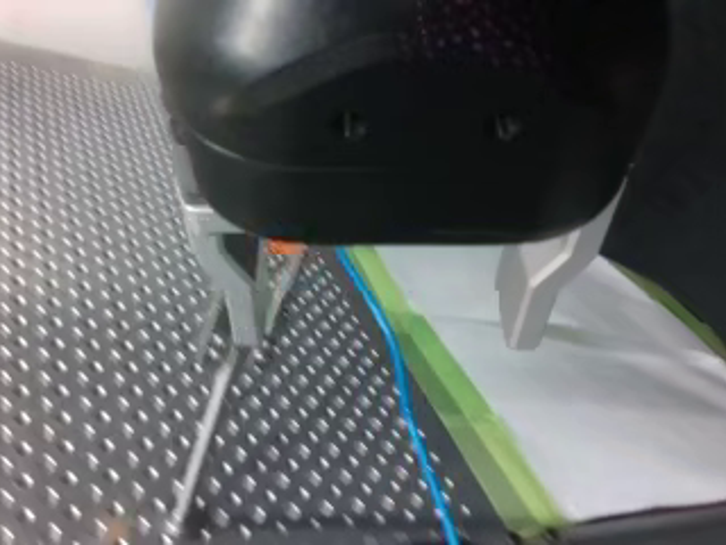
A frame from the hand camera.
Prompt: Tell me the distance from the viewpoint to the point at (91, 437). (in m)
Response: I'd estimate 0.358 m.

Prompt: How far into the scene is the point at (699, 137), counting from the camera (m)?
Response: 0.799 m from the camera.

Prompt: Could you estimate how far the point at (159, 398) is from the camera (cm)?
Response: About 39.7 cm from the camera.

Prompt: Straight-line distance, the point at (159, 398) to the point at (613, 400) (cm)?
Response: Approximately 38.5 cm.

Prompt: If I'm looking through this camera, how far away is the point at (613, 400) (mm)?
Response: Roughly 591 mm from the viewpoint.

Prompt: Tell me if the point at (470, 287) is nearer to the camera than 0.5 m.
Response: nope

